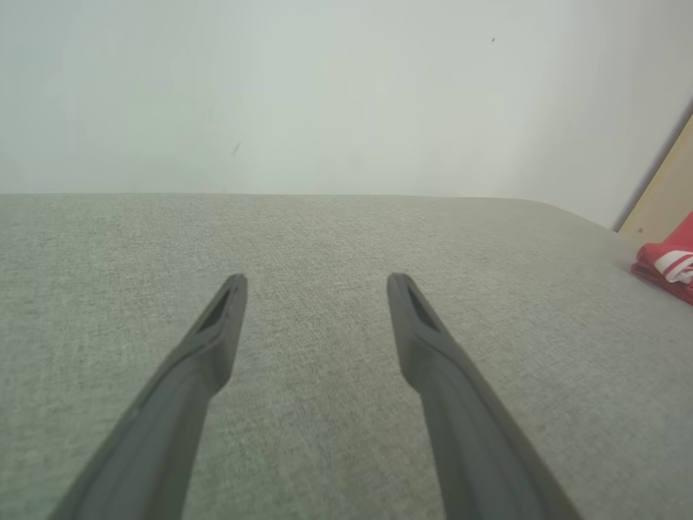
Operator: depth from camera for the surface at column 424, row 58
[cm] Number only.
Robot: 50.4
Operator: depth from camera for the surface at column 424, row 337
[cm] Number only.
Robot: 7.9
Operator: depth from camera for the surface at column 634, row 401
[cm] Number only.
Robot: 16.0
